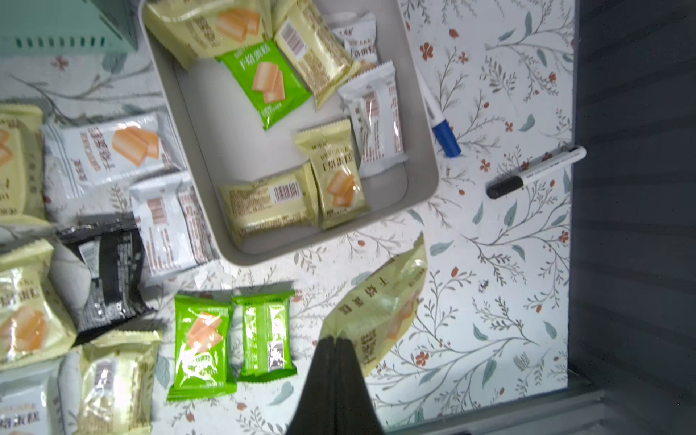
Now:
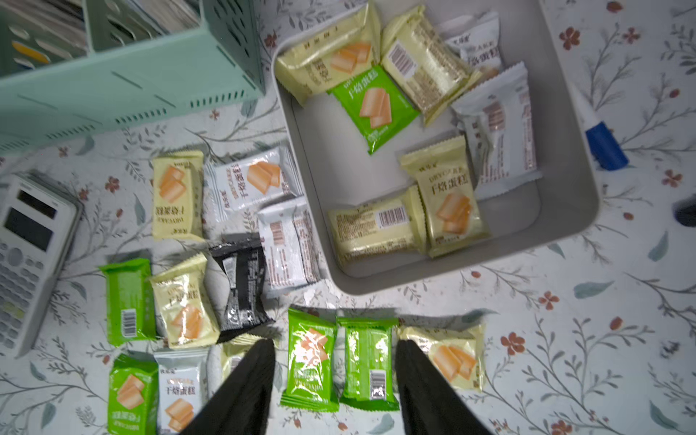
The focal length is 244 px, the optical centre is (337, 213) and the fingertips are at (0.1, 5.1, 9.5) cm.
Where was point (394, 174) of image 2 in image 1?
[289, 151]
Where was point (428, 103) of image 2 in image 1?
[318, 85]
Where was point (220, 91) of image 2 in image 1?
[67, 32]
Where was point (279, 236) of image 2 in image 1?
[160, 214]
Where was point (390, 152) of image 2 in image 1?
[284, 130]
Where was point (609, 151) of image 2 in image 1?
[450, 143]
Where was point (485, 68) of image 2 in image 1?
[365, 62]
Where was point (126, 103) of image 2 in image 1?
out of view
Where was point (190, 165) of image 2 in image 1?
[18, 124]
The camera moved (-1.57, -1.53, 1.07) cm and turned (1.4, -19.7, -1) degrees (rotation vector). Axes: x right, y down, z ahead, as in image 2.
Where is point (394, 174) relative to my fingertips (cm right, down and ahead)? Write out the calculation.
Same point in image 1: (289, 151)
Lens distortion: small
Without the rotation = (289, 151) rotated by (-1.4, 19.7, 1) degrees = (375, 158)
Parallax in x = 375 - 394 = -19 px
Pixels from centre = 375 - 337 = 38 px
Depth = (focal length * move right - pixels from centre * move ahead) / parallax = (244 * (-1.57) - 38 * 1.07) / (-19) = (-383.08 - 40.66) / (-19) = -423.74 / (-19) = 22.3 cm
Right of the camera: about 5.2 cm
Down from the camera: about -3.3 cm
From the fingertips = (right, down, depth) - fingertips = (5.2, -3.3, 22.3) - (0.1, 5.1, 9.5) = (5.1, -8.4, 12.8) cm
Would the fingertips close on that exact spot? no
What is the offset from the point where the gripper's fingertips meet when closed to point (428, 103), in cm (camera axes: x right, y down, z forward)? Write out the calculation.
Same point in image 1: (318, 85)
Lens distortion: small
Without the rotation = (318, 85) rotated by (-1.4, 19.7, 1) degrees = (406, 89)
Parallax in x = 406 - 428 = -22 px
Pixels from centre = 406 - 337 = 69 px
Depth = (focal length * move right - pixels from centre * move ahead) / parallax = (244 * (-1.57) - 69 * 1.07) / (-22) = (-383.08 - 73.83) / (-22) = -456.91 / (-22) = 20.8 cm
Right of the camera: about 7.8 cm
Down from the camera: about -8.7 cm
From the fingertips = (right, down, depth) - fingertips = (7.8, -8.7, 20.8) - (0.1, 5.1, 9.5) = (7.7, -13.8, 11.3) cm
Would the fingertips close on that exact spot? no
